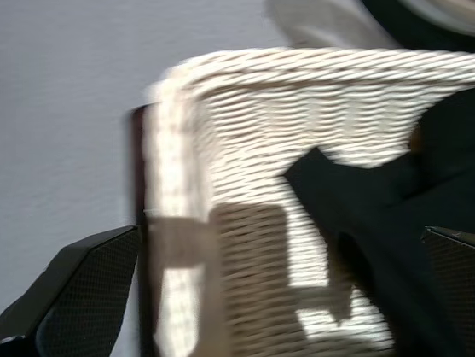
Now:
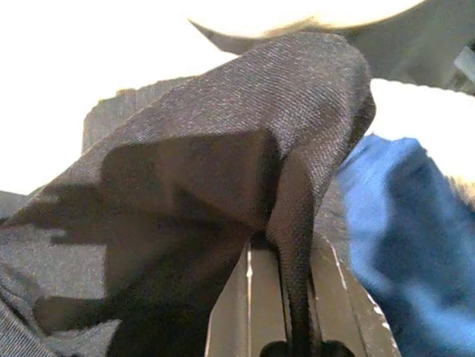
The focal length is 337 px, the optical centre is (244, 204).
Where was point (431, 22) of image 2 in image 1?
out of view
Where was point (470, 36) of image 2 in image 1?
out of view
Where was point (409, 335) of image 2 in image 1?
out of view
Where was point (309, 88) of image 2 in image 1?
out of view
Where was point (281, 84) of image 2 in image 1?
out of view
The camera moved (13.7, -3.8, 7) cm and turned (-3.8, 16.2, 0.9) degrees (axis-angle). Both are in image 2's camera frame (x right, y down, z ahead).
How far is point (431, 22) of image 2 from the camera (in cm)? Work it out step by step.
Same point in image 1: out of view, so can't triangulate
Depth ≈ 20.1 cm
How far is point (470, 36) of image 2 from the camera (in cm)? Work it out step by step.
Same point in image 1: out of view, so can't triangulate
Depth ≈ 19.5 cm
